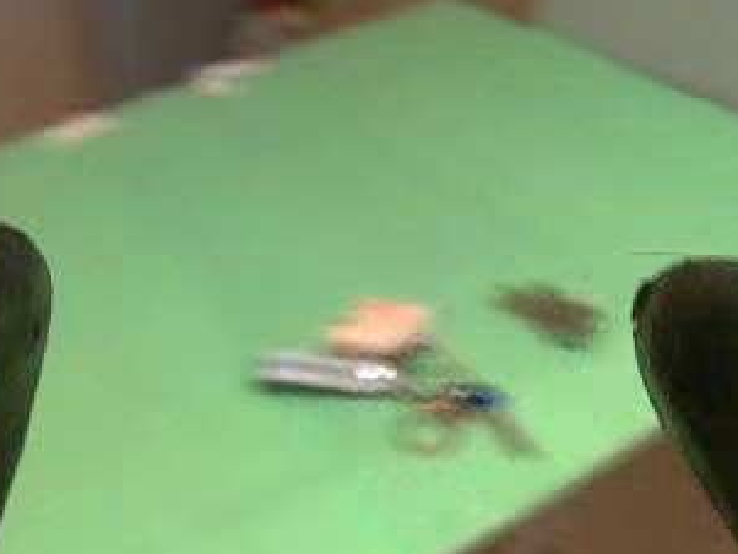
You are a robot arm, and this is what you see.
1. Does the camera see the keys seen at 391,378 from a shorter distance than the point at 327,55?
Yes.
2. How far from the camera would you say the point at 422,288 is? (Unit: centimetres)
53.7
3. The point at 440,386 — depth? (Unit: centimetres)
47.2
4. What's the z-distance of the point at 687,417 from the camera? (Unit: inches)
3.8
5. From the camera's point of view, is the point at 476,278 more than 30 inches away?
No.
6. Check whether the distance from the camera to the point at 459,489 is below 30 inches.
Yes.
